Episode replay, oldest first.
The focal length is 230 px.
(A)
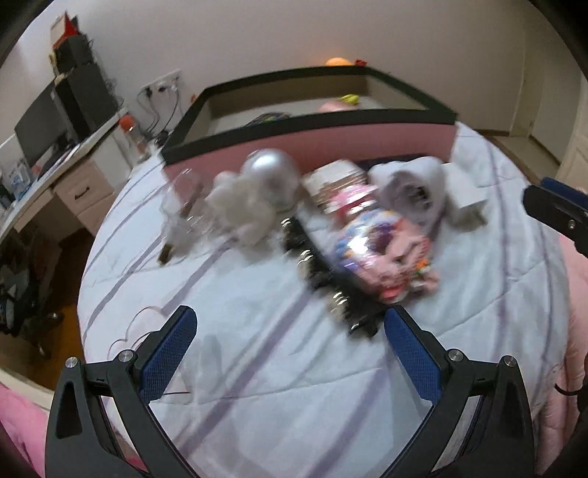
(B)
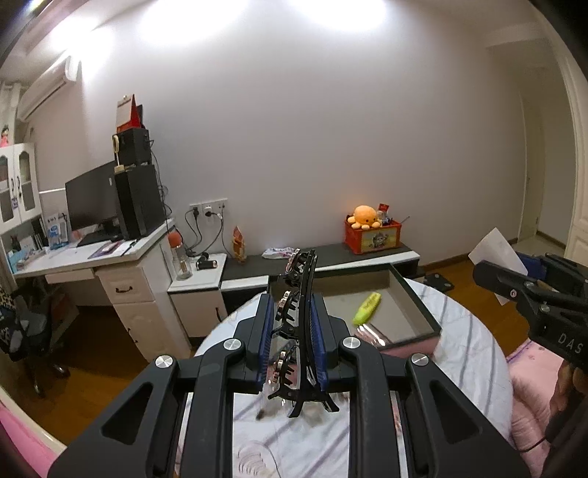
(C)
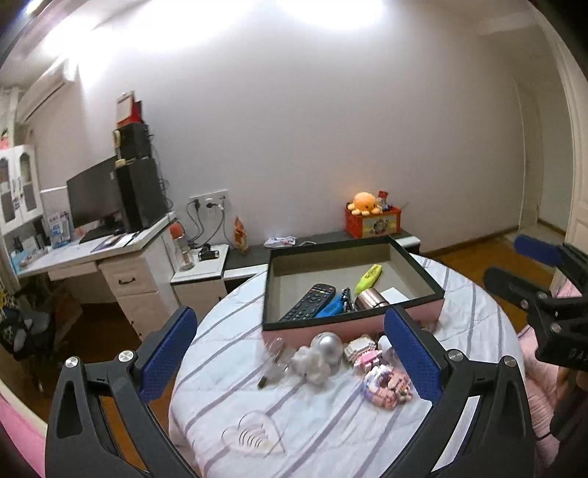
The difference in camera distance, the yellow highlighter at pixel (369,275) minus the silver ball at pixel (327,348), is 16.4 cm.
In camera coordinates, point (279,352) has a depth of 27.7 cm.
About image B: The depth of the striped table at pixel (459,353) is 26.2 cm.
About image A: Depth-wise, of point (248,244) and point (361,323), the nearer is point (361,323).
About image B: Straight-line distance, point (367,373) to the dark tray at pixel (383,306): 41.1 cm.
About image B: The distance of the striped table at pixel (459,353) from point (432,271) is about 176.7 cm.
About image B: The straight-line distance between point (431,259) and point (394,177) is 85.0 cm.
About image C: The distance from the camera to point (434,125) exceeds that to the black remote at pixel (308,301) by 94.4 cm.
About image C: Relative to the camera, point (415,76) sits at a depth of 115.9 cm.
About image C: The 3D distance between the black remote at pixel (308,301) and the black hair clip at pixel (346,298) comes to 6.4 cm.
